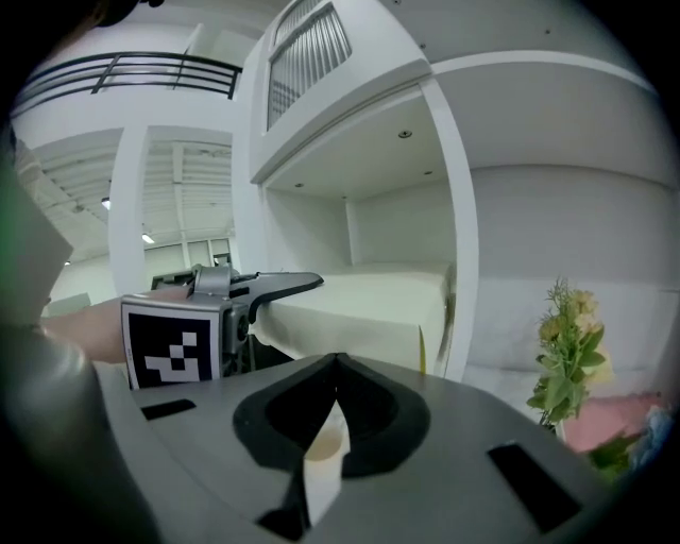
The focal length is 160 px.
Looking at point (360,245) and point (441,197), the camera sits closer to point (441,197).
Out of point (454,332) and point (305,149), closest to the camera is point (454,332).
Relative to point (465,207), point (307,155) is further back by 84 mm.
